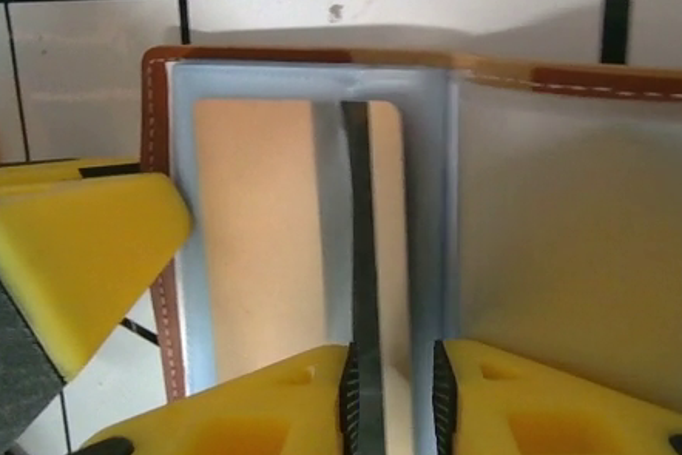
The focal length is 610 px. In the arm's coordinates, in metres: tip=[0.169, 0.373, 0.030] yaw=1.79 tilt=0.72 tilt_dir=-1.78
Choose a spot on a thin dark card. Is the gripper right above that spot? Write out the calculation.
Thin dark card: pixel (358, 236)
Going straight down, the gripper lands at: (409, 366)
Offset right in the picture: about -0.011 m
Offset up in the picture: about 0.019 m
Picture right, in the arm's axes = (cos(yaw), sin(yaw)) = (cos(1.79), sin(1.79)) = (-0.217, 0.976)
Picture up, in the arm's axes = (-sin(yaw), cos(yaw)) = (-0.976, -0.217)
Move = offset right * picture right + offset up * picture up = -0.011 * (-0.217, 0.976) + 0.019 * (-0.976, -0.217) = (-0.016, -0.015) m
Target = tip + move = (0.169, 0.373) + (-0.016, -0.015) = (0.153, 0.358) m
Distance to move = sqrt((-0.016)^2 + (-0.015)^2) = 0.022 m
Lined up (within 0.02 m)? 0.022 >= 0.02, so no
